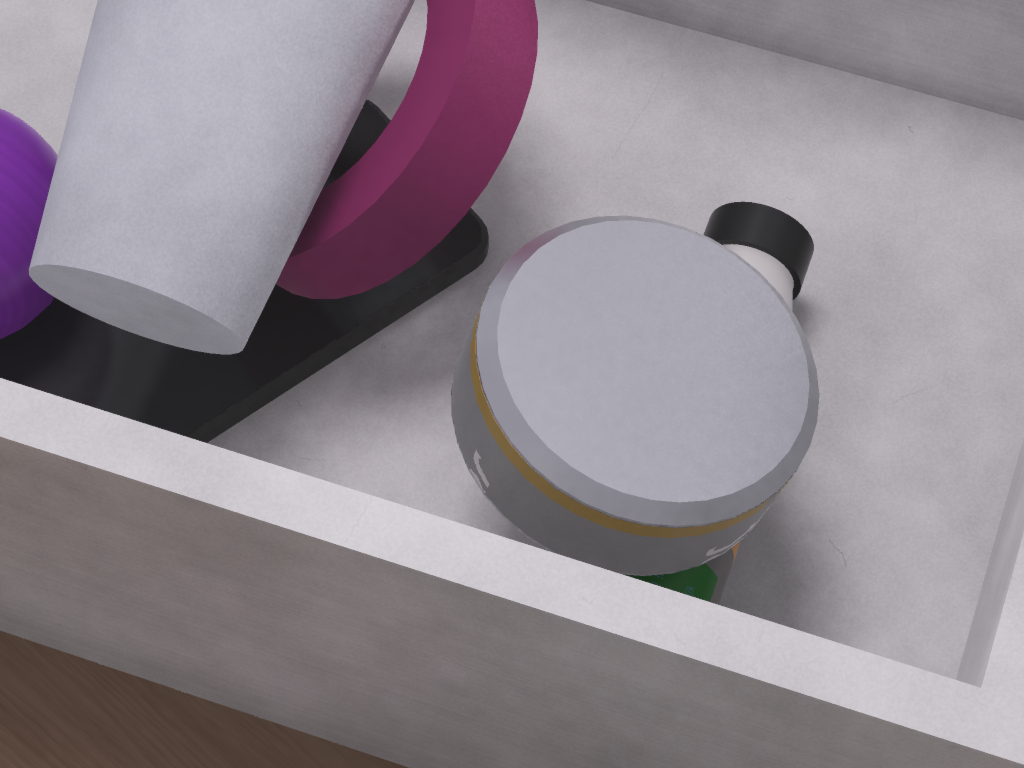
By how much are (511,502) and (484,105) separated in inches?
4.14

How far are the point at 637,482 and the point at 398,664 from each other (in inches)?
2.71

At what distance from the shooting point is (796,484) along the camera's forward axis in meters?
0.645

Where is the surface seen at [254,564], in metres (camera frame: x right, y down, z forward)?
(-0.057, 0.040, 0.530)

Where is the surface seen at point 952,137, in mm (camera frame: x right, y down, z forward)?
(129, -72, 702)

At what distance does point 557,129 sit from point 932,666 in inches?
7.67

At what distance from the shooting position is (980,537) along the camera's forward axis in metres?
0.637

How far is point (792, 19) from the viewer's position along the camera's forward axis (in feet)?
2.304

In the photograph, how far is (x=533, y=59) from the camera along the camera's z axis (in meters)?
0.616

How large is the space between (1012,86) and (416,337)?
188 millimetres

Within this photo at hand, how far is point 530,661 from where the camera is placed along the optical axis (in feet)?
1.716

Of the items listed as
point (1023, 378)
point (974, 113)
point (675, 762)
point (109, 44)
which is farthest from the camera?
point (974, 113)

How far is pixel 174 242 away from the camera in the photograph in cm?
56.7

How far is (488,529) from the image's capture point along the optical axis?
2.094 ft

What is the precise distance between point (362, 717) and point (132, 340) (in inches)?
5.30

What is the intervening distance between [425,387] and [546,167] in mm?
81

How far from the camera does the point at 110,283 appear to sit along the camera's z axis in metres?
0.572

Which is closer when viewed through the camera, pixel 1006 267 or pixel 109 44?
pixel 109 44

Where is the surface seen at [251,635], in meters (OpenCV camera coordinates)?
(-0.062, 0.059, 0.568)

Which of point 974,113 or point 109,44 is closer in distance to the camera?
point 109,44

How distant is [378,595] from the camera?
52.1 cm

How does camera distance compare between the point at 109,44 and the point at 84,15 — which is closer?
the point at 109,44

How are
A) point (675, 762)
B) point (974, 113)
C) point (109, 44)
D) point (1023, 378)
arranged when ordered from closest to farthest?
point (675, 762), point (109, 44), point (1023, 378), point (974, 113)
